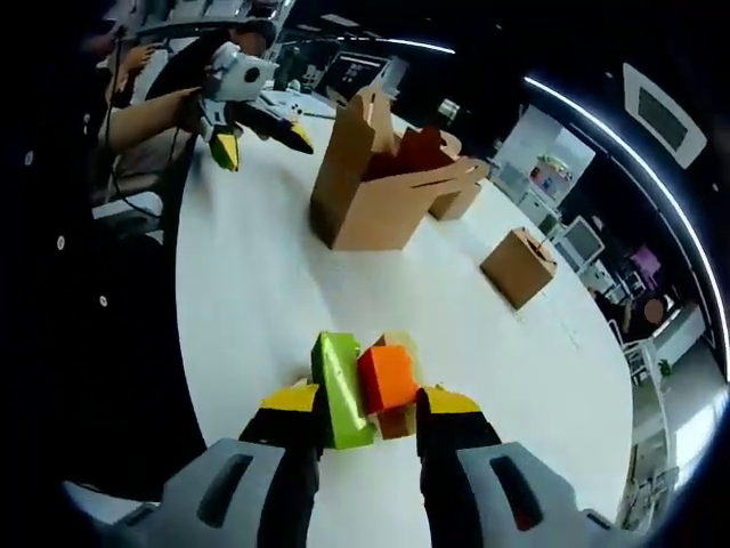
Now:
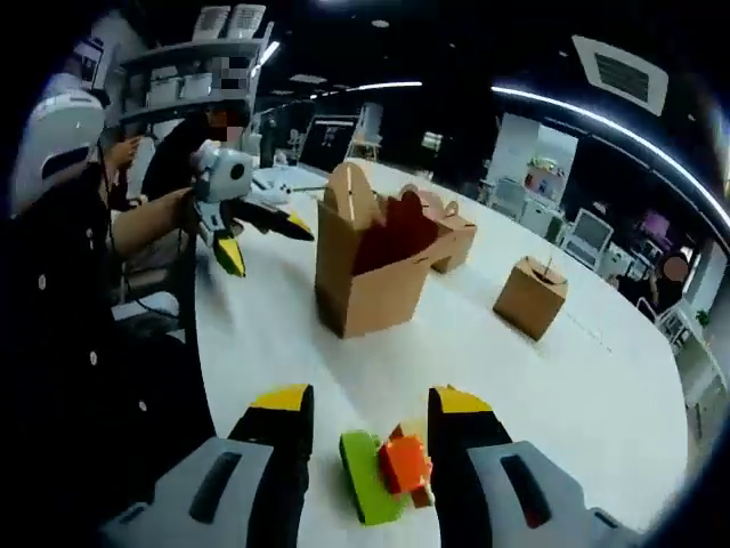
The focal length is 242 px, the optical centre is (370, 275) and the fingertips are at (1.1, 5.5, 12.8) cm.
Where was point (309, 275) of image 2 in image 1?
[306, 187]
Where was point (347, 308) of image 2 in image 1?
[345, 216]
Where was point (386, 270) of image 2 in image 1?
[400, 180]
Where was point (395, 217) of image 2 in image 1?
[409, 149]
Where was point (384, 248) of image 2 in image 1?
[398, 165]
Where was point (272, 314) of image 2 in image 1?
[260, 212]
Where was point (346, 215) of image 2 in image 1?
[367, 120]
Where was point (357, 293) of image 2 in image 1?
[360, 202]
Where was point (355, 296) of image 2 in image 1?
[356, 205]
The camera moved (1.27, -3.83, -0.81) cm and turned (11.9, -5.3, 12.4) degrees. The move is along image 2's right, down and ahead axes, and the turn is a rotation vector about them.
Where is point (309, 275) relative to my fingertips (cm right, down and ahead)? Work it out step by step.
Same point in image 1: (306, 187)
Lens distortion: too large to triangulate
Estimated depth ≈ 34.4 cm
Right of the camera ≈ -8.9 cm
Down from the camera ≈ 0.1 cm
From the fingertips = (right, down, depth) - fingertips = (-8.9, 0.1, 34.4) - (1.1, 5.5, 12.8) = (-10.0, -5.4, 21.6) cm
Between the fingers? no
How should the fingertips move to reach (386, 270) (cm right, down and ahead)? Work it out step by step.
Same point in image 1: (400, 180)
Lens distortion: too large to triangulate
Estimated depth ≈ 22.5 cm
Right of the camera = (x - centre x) × depth / focal length = (386 - 370) × 22.5 / 242 = 1.5 cm
Down from the camera = (y - centre y) × depth / focal length = (270 - 275) × 22.5 / 242 = -0.5 cm
From the fingertips = (right, down, depth) - fingertips = (1.5, -0.5, 22.5) - (1.1, 5.5, 12.8) = (0.4, -6.0, 9.7) cm
Between the fingers? no
